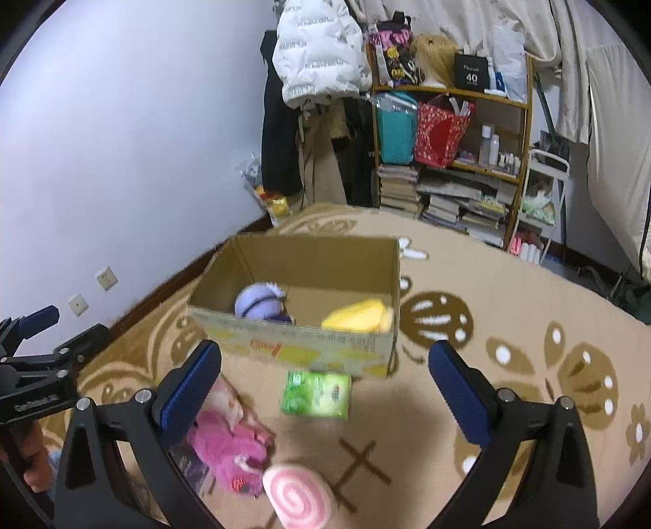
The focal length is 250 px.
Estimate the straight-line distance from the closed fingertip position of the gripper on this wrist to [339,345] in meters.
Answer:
0.119

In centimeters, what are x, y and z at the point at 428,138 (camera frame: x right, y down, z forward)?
(40.7, -52.4, 83.8)

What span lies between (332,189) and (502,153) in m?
0.855

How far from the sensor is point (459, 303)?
0.354m

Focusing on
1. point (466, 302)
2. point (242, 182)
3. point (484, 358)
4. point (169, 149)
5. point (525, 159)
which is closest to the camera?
point (484, 358)

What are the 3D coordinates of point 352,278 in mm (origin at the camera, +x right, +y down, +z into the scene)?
(39, 12, 374)

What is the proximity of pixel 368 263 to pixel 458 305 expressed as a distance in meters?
0.164

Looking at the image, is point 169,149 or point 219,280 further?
point 169,149

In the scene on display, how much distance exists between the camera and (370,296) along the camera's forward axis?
384mm

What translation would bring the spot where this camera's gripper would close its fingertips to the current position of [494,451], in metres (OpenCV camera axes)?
(0.043, 0.011, -0.088)

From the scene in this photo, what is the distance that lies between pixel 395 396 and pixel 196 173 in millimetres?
1196

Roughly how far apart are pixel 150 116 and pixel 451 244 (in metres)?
1.209

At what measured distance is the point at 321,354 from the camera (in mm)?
265

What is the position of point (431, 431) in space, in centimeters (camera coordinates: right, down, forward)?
(12.1, 18.4, 22.4)

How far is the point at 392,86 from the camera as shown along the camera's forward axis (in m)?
0.823

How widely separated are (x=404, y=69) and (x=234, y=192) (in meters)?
1.026

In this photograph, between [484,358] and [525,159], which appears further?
[525,159]

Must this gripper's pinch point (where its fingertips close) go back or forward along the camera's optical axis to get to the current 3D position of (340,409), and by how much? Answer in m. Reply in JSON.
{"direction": "forward", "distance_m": 0.110}

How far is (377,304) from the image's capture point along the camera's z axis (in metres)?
0.284

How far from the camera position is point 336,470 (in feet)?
0.685

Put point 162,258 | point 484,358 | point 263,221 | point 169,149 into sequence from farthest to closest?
1. point 263,221
2. point 162,258
3. point 169,149
4. point 484,358

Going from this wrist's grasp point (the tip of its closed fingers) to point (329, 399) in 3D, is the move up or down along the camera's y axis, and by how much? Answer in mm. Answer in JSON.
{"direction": "down", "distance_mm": 105}

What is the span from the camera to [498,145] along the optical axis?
2.638 ft

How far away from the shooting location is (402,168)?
102.8cm

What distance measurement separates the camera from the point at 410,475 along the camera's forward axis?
0.191 metres

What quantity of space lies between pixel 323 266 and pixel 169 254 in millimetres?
1034

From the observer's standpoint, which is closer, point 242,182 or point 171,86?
point 171,86
